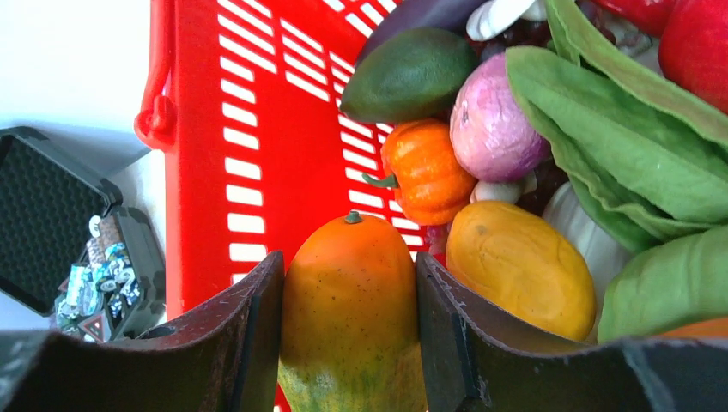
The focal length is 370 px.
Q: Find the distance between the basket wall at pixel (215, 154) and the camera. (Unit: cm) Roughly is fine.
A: About 20 cm.
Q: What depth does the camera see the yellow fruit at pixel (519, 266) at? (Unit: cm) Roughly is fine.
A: Close to 18 cm.
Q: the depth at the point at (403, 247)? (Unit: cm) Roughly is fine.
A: The camera is 14 cm from the point at (403, 247).
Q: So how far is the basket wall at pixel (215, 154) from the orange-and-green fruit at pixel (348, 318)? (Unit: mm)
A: Approximately 127 mm.
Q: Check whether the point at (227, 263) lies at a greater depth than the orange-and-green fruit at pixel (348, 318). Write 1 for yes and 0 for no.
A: 1
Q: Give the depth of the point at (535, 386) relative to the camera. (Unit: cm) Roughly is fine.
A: It's 5 cm away.
